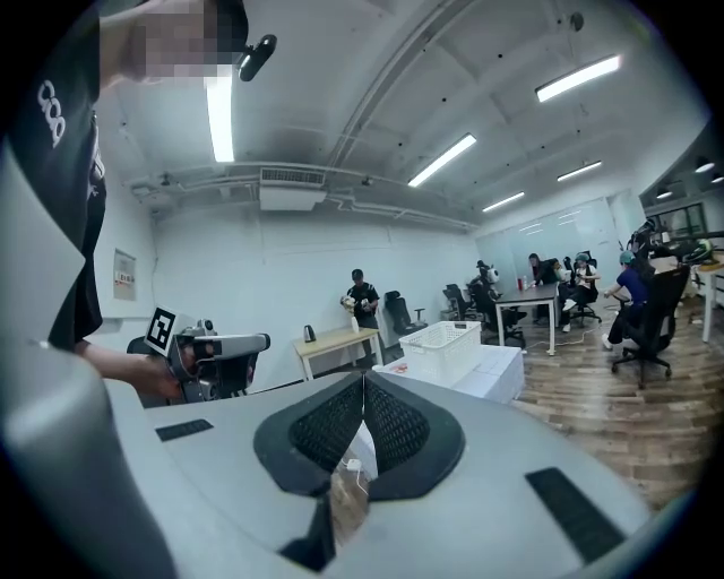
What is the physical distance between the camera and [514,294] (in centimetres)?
219.0

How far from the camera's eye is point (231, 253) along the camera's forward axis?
87.94 inches

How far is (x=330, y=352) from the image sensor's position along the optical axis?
9.134 feet

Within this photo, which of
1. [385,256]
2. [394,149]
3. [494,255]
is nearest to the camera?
[394,149]

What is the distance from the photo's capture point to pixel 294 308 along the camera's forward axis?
260.5 cm

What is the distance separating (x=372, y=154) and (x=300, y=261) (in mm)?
2288

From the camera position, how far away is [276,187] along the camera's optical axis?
6.607ft

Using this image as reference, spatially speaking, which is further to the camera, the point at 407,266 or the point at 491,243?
the point at 491,243

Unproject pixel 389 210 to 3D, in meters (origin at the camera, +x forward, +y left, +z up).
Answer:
(3.214, -0.542, 1.545)

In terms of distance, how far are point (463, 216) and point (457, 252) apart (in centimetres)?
139.1

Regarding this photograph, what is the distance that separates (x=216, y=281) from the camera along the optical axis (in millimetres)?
2098

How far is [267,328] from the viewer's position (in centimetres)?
237.3

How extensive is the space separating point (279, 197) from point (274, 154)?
2.234ft

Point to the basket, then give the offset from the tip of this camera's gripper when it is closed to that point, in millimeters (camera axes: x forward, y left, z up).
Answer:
(442,338), offset (819, -476, -240)

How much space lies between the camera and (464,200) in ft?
15.38

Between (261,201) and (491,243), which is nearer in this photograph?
(261,201)

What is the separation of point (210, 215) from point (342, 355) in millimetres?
3233

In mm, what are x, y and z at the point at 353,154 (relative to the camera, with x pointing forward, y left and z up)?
(2501, 153, 2305)
